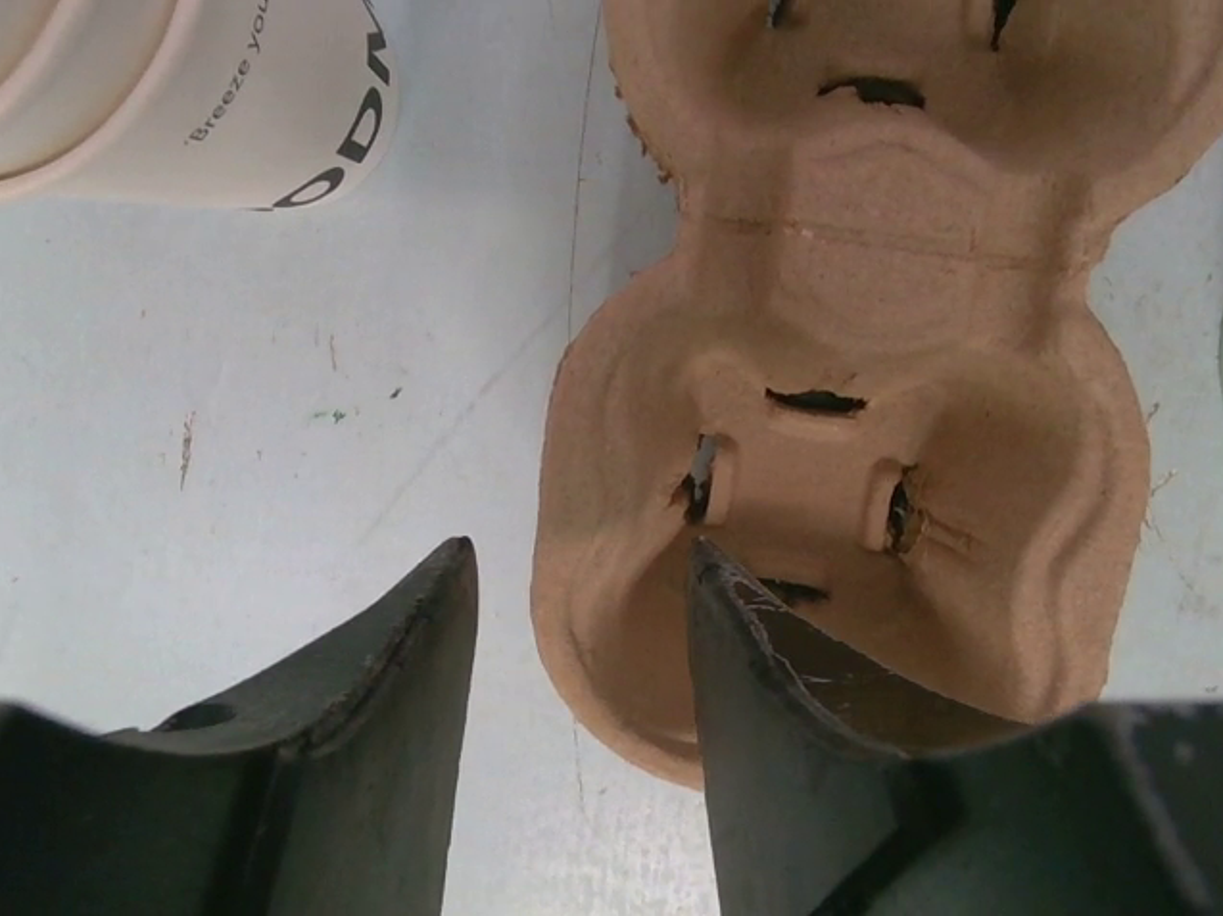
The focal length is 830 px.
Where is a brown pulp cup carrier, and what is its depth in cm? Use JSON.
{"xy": [845, 415], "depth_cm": 18.1}
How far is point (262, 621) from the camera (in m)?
0.25
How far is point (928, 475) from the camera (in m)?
0.17
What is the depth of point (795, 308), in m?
0.14
